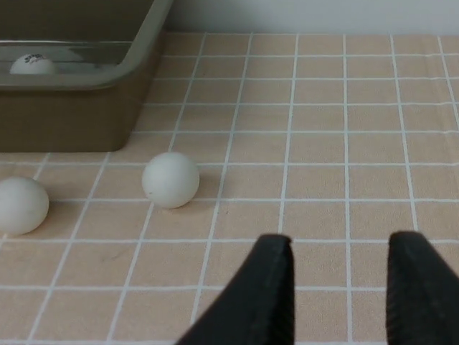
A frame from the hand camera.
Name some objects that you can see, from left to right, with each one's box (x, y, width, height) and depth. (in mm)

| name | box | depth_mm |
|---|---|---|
| white ball | [9, 54, 48, 20] | 588 |
| white ball | [141, 152, 59, 56] | 461 |

